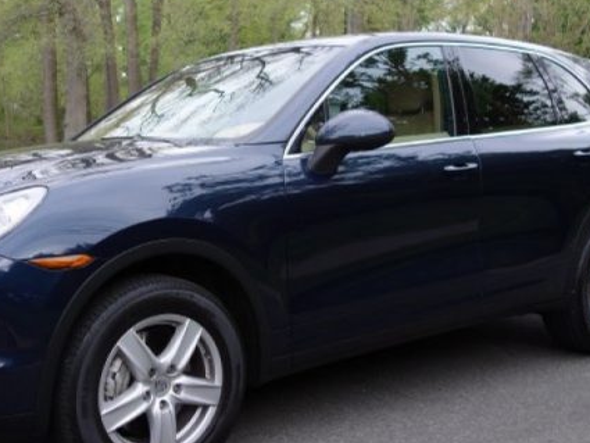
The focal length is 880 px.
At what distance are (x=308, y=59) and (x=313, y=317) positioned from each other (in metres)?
1.27

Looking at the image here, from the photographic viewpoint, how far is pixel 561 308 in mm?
5059

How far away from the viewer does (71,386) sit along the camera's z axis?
119 inches

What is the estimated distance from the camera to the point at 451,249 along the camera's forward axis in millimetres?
4289

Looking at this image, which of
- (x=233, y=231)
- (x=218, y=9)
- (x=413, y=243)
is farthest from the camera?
(x=218, y=9)

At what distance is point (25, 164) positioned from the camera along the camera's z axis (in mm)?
3504

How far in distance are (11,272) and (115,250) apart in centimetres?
39

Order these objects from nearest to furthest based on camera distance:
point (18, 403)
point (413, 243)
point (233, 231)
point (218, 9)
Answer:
point (18, 403) < point (233, 231) < point (413, 243) < point (218, 9)

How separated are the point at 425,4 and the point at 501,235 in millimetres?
19403

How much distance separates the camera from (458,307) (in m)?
4.37

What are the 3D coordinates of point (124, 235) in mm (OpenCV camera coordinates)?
(-614, 50, 3134)

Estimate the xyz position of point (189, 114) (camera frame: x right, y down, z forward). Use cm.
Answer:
(-51, -51, 420)

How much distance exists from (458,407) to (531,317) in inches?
81.7

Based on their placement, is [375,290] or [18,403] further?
[375,290]

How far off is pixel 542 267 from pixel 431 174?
1.00 meters

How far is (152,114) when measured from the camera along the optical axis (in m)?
4.46

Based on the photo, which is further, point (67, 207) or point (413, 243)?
point (413, 243)

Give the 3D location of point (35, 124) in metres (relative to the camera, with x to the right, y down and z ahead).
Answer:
(-15.09, -5.67, 50.12)

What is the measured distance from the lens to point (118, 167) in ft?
11.0

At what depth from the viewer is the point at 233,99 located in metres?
4.15

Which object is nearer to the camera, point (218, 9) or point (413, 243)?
point (413, 243)

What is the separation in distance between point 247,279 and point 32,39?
597 inches

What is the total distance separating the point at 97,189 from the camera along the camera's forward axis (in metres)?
3.18
